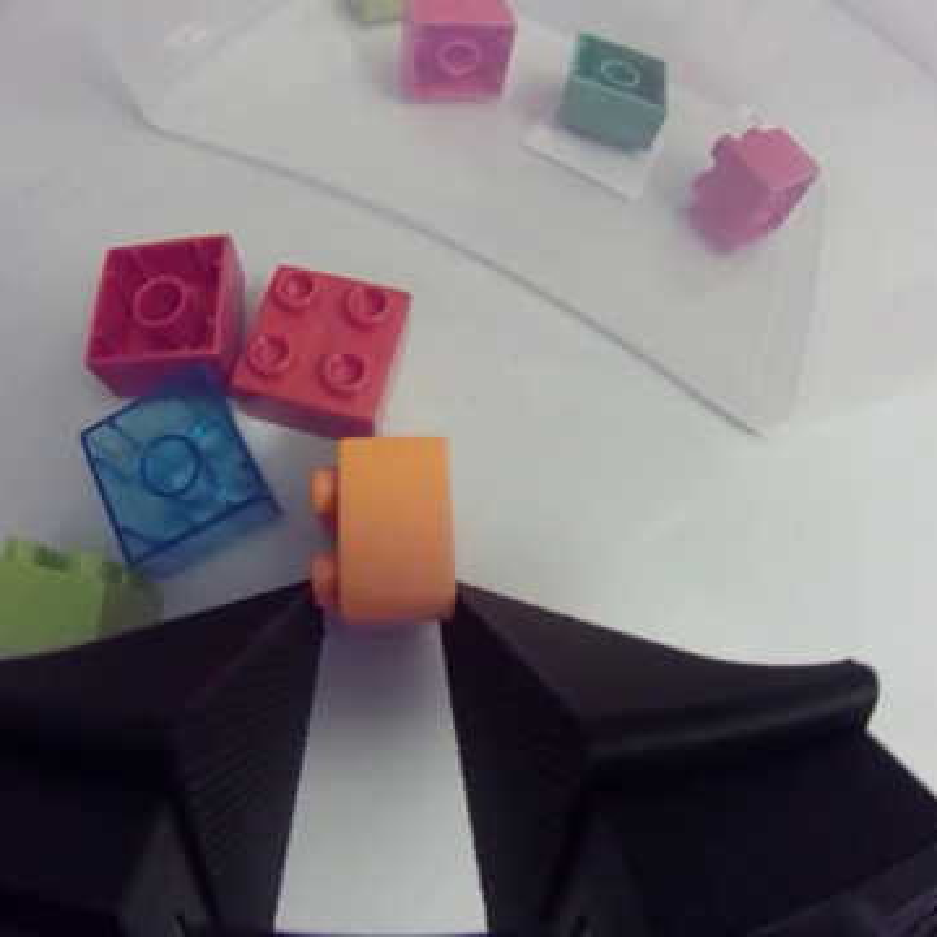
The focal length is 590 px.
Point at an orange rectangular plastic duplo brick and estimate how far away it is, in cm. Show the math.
Pixel: (381, 581)
Edge pixels: (383, 441), (383, 623)
Size in the image = 623 - 441 = 182 px
Physical size ≈ 3.1 cm
Distance from the camera = focal length × physical size / size in the image = 590 × 3.1 / 182 = 10.0 cm
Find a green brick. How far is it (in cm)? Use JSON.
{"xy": [53, 599], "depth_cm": 9.3}
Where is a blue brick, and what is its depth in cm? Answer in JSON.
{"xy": [180, 480], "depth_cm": 11.3}
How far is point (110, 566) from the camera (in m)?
0.104
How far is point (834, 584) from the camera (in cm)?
12.5
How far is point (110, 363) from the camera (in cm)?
11.7
